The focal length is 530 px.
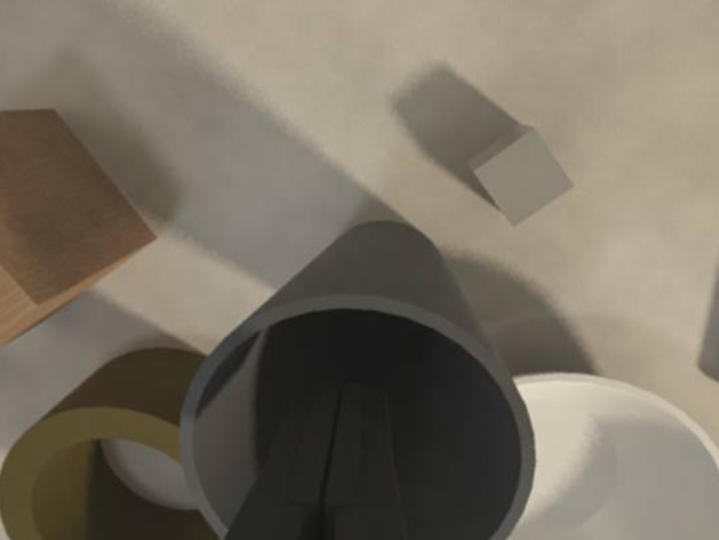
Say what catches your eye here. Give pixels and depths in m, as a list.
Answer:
- cube (520, 174): 0.182 m
- bowl (618, 484): 0.240 m
- block (27, 226): 0.171 m
- cup (421, 374): 0.197 m

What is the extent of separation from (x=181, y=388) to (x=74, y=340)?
0.221ft

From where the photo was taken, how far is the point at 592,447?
23.6 cm

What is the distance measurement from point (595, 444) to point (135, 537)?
0.214m

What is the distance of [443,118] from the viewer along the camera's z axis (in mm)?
202

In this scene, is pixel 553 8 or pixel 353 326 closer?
pixel 553 8

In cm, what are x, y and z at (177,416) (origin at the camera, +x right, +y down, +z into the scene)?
(-6.8, 5.5, 20.5)

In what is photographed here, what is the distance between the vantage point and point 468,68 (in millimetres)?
196

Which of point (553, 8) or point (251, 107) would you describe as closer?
point (553, 8)

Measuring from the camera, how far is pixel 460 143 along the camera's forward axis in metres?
0.205

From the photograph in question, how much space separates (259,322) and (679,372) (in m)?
0.198

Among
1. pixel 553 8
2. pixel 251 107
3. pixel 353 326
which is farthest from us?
pixel 353 326

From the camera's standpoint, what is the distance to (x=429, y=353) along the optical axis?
8.04 inches

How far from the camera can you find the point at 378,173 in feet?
0.694

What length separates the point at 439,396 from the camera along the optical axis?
7.04 inches

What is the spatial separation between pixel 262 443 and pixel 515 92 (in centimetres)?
15.0

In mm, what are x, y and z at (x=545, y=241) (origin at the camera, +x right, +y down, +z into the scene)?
(76, -12, 213)

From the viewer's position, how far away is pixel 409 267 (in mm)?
137
